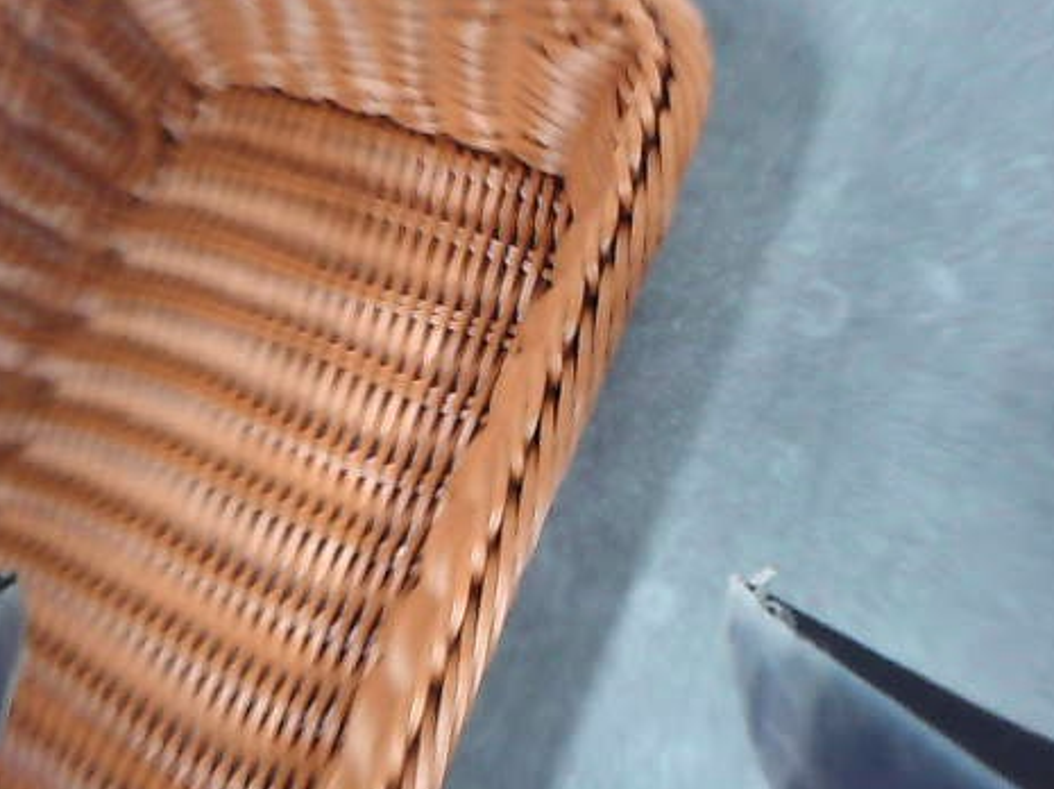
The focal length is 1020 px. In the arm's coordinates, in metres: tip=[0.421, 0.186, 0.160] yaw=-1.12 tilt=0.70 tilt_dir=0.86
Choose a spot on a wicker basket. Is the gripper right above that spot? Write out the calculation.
Wicker basket: at (236, 300)
Going straight down, the gripper lands at: (555, 639)
Error right in the picture ≈ -0.086 m
Error up in the picture ≈ 0.093 m
Picture right, in the arm's axes = (cos(yaw), sin(yaw)) = (cos(-1.12), sin(-1.12)) = (0.436, -0.900)
Picture up, in the arm's axes = (-sin(yaw), cos(yaw)) = (0.900, 0.436)
Move = error right * picture right + error up * picture up = -0.086 * (0.436, -0.900) + 0.093 * (0.900, 0.436) = (0.046, 0.118) m
Target = tip + move = (0.421, 0.186) + (0.046, 0.118) = (0.467, 0.304) m
Length of the move = sqrt(0.046^2 + 0.118^2) = 0.127 m
Lined up (within 0.02 m)? 0.127 >= 0.02, so no
